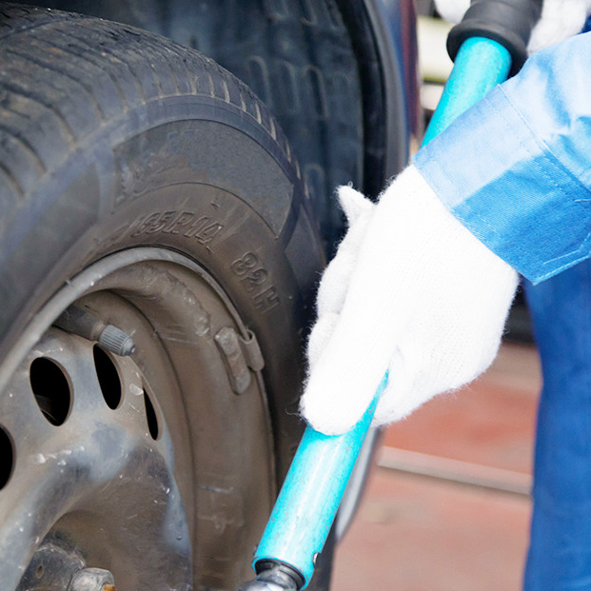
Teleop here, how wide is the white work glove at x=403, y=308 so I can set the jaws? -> Around 3.8 inches, I'd say.
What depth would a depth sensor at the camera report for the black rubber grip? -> Roughly 30.3 inches.
